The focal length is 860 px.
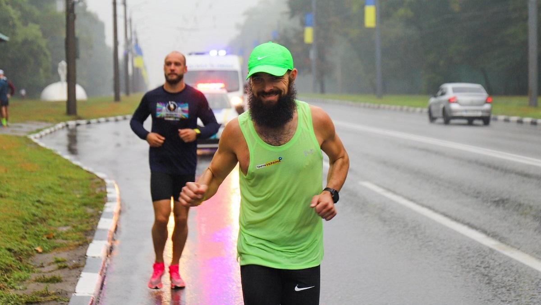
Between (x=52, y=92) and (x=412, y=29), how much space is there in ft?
106

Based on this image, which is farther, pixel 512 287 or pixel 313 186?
pixel 512 287

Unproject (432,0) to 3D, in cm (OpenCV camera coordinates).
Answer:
(1276, -1198, 6762)

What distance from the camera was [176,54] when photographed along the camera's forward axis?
6898 mm

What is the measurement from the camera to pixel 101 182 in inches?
504

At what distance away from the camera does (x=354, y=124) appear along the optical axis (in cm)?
2889

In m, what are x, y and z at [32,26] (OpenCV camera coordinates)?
(-20.06, -10.57, 72.31)

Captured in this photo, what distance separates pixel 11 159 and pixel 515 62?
47.6m

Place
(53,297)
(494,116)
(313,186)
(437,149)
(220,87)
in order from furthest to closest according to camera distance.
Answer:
(494,116)
(220,87)
(437,149)
(53,297)
(313,186)

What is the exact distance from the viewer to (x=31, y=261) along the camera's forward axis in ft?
23.9

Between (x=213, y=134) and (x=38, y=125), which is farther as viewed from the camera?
(x=38, y=125)

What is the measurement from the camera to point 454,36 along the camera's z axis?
216 ft

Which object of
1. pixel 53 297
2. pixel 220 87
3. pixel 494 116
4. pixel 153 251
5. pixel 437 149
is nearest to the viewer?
pixel 53 297

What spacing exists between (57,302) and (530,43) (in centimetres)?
3137

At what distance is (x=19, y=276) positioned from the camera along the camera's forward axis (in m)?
6.58

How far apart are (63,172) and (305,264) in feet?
34.2

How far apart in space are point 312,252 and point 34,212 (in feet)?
19.9

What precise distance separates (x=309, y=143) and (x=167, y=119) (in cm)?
314

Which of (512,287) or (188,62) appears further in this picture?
(188,62)

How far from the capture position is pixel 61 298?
19.9 feet

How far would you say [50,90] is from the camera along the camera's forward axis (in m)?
74.8

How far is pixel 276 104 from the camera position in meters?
3.84

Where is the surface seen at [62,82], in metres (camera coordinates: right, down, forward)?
(-17.26, -5.82, 71.25)
